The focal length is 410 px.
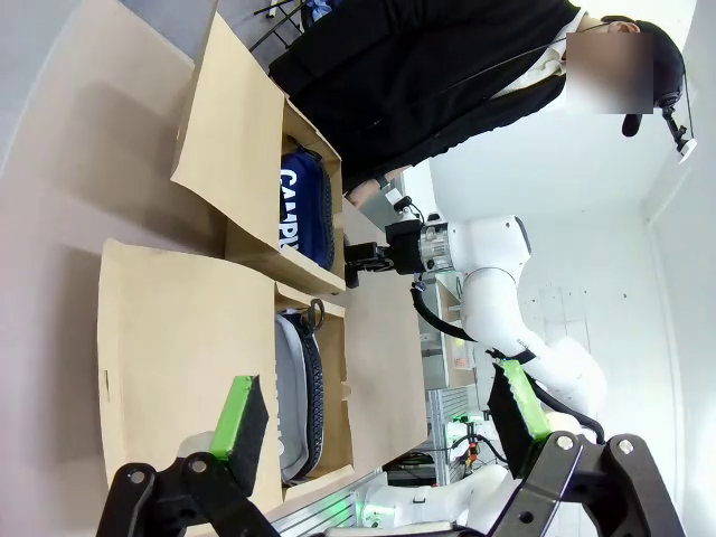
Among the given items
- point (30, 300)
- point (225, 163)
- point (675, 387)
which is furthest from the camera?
point (675, 387)

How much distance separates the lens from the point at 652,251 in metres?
2.798

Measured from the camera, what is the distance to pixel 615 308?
2.804 meters

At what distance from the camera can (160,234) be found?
1.307 feet

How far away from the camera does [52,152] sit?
278 mm

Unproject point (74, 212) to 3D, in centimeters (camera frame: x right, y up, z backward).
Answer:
(-25.4, 5.6, -30.0)

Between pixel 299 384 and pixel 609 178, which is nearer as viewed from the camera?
pixel 299 384

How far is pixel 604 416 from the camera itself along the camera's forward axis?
2.544m

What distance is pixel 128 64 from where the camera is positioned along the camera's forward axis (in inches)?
14.39

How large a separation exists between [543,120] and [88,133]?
2.744 metres

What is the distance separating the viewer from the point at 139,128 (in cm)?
38.1

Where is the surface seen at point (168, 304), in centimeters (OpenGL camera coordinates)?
(-15.8, -2.5, -31.4)

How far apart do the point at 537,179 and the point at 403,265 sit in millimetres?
2696

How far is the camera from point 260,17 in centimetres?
202.2

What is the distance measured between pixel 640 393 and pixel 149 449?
3.274m

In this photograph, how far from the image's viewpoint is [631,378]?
2541mm

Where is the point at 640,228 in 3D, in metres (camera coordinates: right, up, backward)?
(2.451, 0.395, -2.911)

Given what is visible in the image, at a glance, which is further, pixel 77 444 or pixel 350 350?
pixel 350 350

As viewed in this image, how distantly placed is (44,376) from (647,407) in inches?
132.31

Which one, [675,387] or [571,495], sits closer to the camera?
[571,495]

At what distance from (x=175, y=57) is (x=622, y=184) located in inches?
134.39

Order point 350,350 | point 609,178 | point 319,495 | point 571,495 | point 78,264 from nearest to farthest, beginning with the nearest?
point 571,495
point 78,264
point 319,495
point 350,350
point 609,178

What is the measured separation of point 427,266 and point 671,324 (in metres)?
2.963
